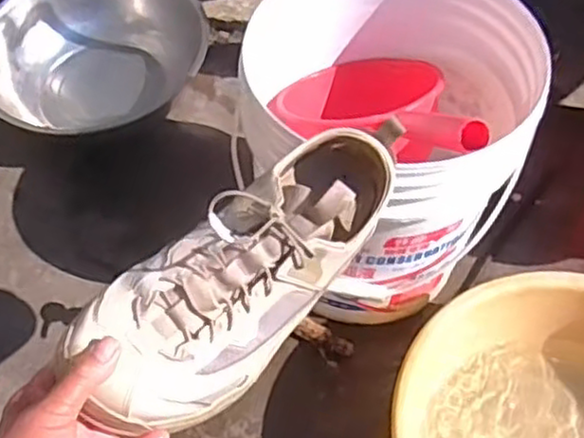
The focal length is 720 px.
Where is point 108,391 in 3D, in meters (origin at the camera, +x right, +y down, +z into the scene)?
(-0.111, 0.104, 0.423)

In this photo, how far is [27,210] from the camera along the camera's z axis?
1.136m

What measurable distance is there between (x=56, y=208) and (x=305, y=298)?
29.85 inches

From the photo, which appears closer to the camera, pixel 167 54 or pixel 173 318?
pixel 173 318

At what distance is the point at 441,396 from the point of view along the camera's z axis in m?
0.948

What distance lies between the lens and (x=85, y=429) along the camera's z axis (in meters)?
0.458

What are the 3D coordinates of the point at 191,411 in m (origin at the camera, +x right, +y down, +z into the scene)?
(-0.067, 0.128, 0.469)

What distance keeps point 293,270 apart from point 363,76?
58.5 centimetres

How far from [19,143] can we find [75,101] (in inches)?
5.97

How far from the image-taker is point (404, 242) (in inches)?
32.71

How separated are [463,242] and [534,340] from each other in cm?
17.3

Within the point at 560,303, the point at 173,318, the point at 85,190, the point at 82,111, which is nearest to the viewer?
the point at 173,318

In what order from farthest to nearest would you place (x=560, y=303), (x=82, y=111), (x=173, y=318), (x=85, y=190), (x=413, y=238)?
1. (x=82, y=111)
2. (x=85, y=190)
3. (x=560, y=303)
4. (x=413, y=238)
5. (x=173, y=318)

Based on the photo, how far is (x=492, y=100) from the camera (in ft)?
3.014

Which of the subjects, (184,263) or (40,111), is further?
(40,111)

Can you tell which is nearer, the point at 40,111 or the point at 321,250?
the point at 321,250

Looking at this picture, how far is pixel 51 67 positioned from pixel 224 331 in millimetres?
997

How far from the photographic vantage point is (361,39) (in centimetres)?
97.6

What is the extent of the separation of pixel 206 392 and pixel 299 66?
22.56 inches

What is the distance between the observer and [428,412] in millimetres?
931

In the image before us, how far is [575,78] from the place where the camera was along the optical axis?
4.280ft

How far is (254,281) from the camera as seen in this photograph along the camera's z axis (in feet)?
1.528

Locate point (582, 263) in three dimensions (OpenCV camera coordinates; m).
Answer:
(0.441, 0.068, 1.140)
